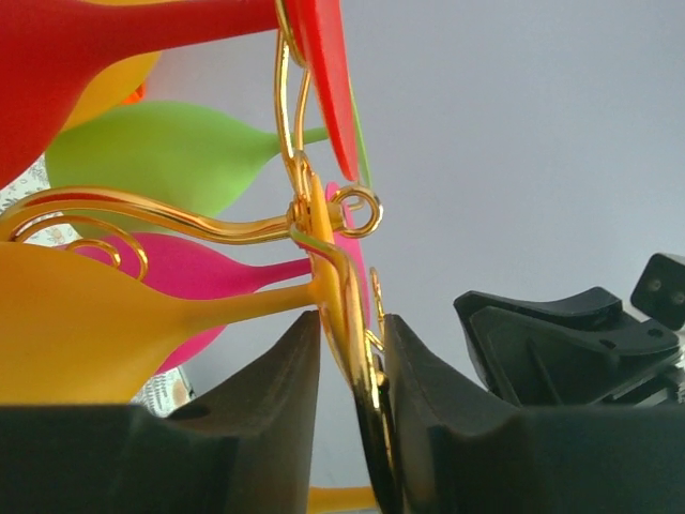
What distance is there between the point at (207,55) and the point at (214,47), in metres? Tell me briefly. -> 0.014 m
Depth ordering question: the point at (219,107) in front of the point at (20,473) relative to the camera? (Y/N) -> N
I'm checking: the point at (583,27) further than 0.4 m from the camera? (Y/N) -> Y
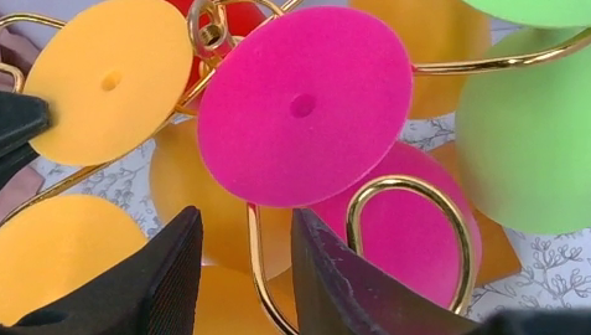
What distance is there between the point at (327,51) and the point at (50,94), in metres? Tell me briefly. -> 0.113 m
Depth ordering question: the point at (323,133) in front of the point at (118,19) relative to the camera? (Y/N) -> Y
I'm checking: the point at (42,294) further than 0.4 m from the camera? (Y/N) -> N
